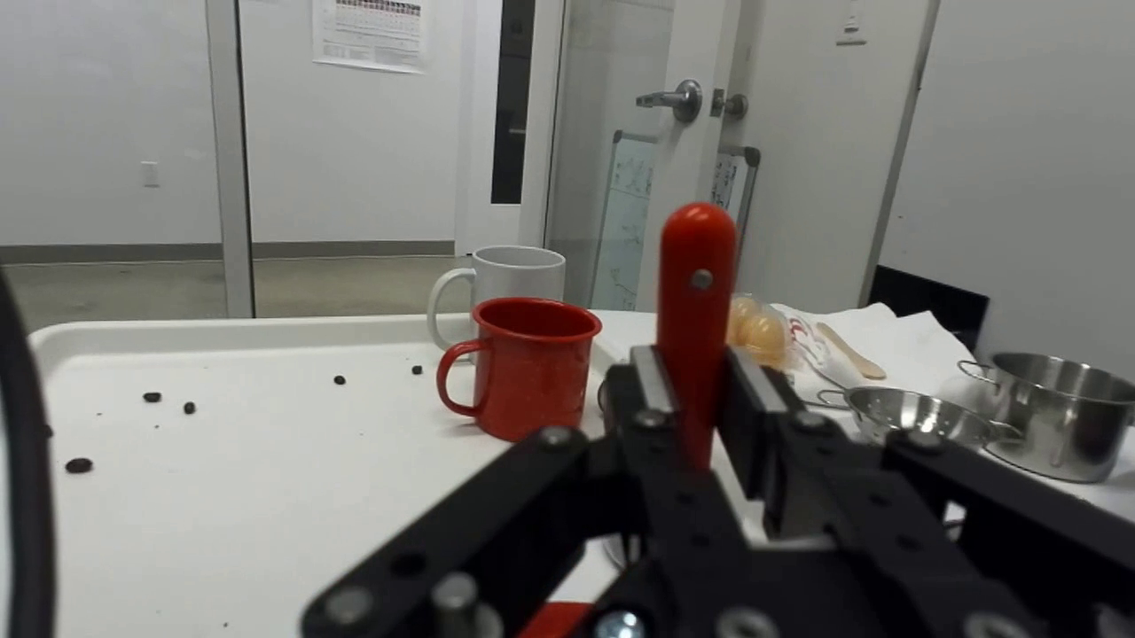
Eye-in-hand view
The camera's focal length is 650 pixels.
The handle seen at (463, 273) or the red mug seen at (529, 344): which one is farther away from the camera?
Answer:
The handle
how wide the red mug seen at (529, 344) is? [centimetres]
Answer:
About 9.6 cm
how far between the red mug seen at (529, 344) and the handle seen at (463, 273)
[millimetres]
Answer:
About 147 mm
